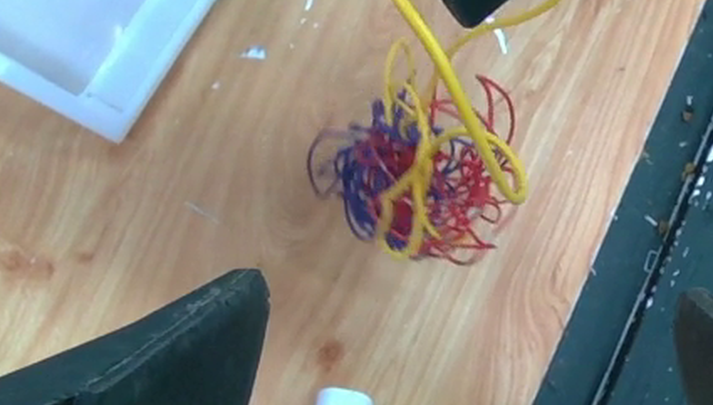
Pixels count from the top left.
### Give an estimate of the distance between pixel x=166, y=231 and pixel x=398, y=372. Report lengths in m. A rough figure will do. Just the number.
0.15

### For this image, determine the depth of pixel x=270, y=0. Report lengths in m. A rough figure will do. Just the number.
0.43

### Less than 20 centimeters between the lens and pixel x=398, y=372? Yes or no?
No.

